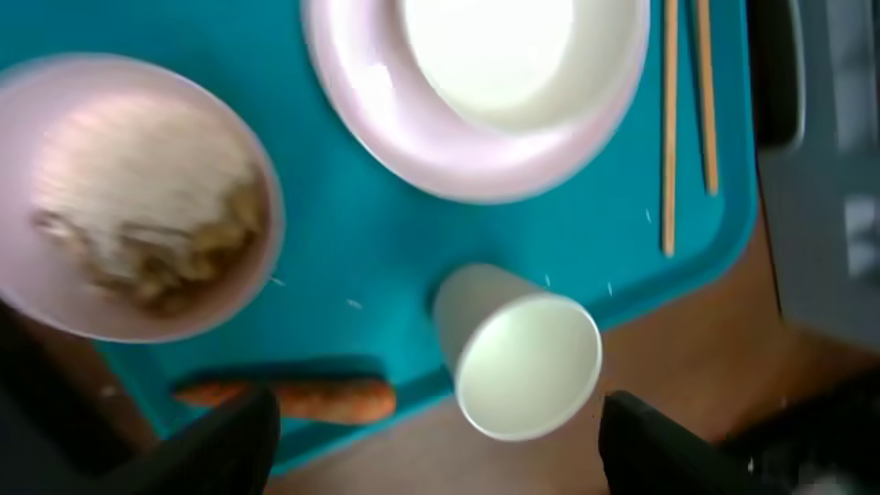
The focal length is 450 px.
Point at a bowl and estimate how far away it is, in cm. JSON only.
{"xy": [83, 124], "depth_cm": 19.6}
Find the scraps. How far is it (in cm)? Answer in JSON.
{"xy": [173, 255], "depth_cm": 21.2}
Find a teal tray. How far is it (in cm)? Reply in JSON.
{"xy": [356, 248], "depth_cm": 26.2}
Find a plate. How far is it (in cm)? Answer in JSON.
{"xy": [399, 121], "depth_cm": 24.7}
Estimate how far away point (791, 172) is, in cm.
31.0
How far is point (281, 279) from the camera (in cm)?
25.5
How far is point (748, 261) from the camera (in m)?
0.351
